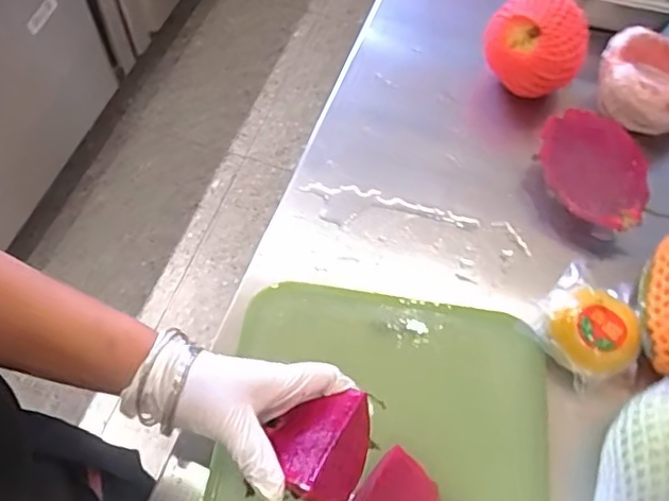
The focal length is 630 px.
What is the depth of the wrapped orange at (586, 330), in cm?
53.7
